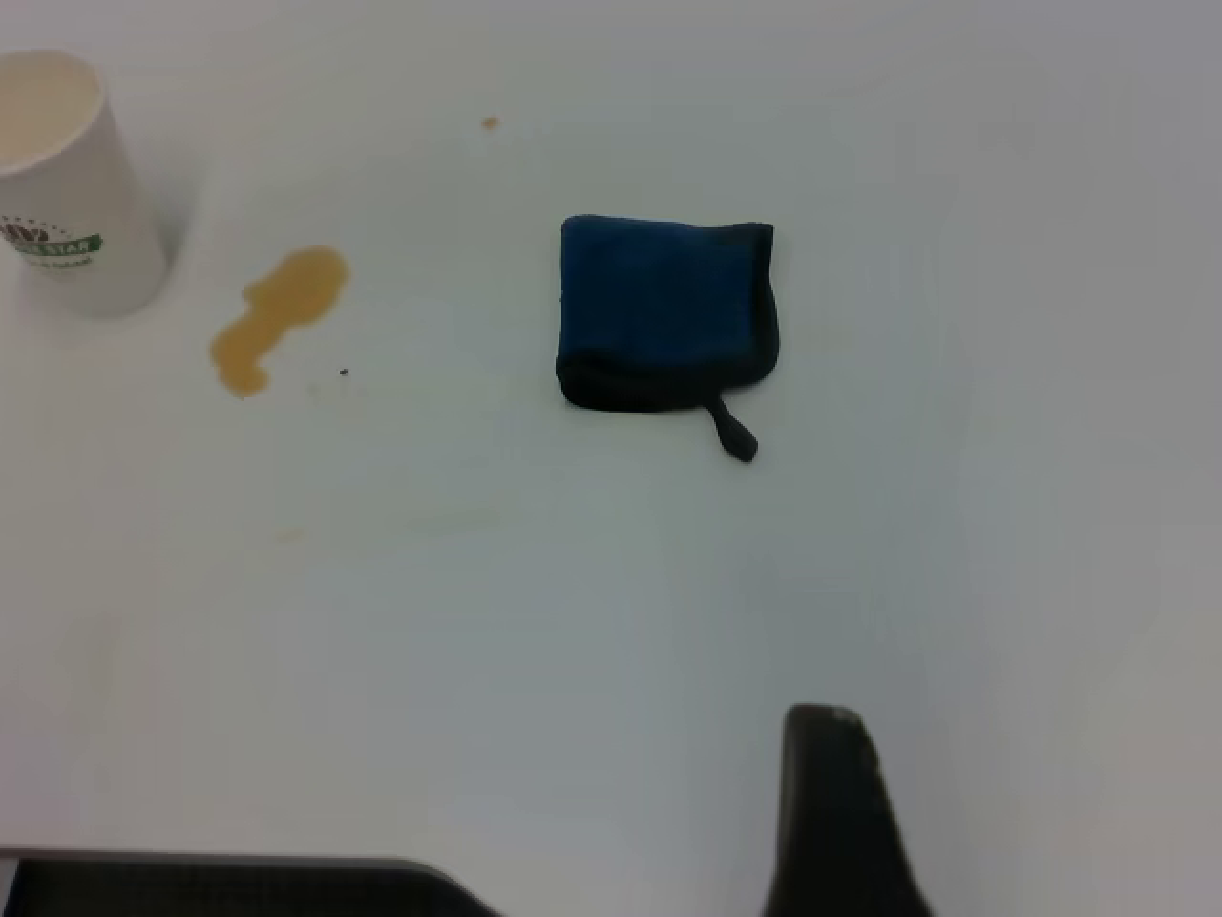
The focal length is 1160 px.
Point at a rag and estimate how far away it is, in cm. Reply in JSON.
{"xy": [663, 310], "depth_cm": 58.7}
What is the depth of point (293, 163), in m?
0.679
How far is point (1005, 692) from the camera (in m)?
0.488
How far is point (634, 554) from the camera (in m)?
0.531
